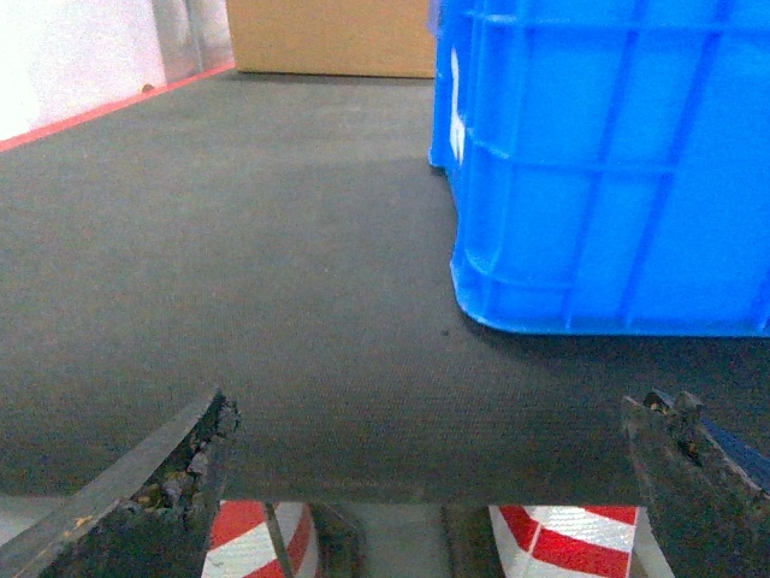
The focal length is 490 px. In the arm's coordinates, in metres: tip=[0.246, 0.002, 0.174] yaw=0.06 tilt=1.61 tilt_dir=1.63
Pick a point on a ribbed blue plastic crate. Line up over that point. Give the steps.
Ribbed blue plastic crate: pixel (600, 169)
Spot straight below the gripper: below the image
Error right in the image ≈ 0.073 m
Error up in the image ≈ 0.116 m
Image right, in the arm's axes = (cos(yaw), sin(yaw)) = (cos(0.06), sin(0.06)) = (0.998, 0.060)
Image up, in the arm's axes = (-sin(yaw), cos(yaw)) = (-0.060, 0.998)
Move = error right × image right + error up × image up = 0.073 × (0.998, 0.060) + 0.116 × (-0.060, 0.998) = (0.066, 0.120) m
Goal = tip + move = (0.246, 0.002) + (0.066, 0.120) = (0.312, 0.122) m
Length of the move = √(0.066² + 0.120²) = 0.137 m
Lined up before the move (within 0.02 m)? 0.137 ≥ 0.02, so no
